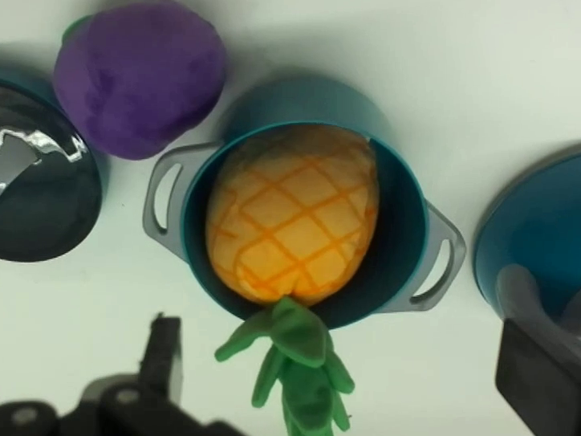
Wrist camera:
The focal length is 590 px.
Operator: To pan the camera from the plushie toward the purple toy, which way should it not turn, left or right?
Robot: right
Operator: If a flashlight at the purple toy were aimed straight at the plushie, which way across the photo would its beam point, right or left?
Robot: right
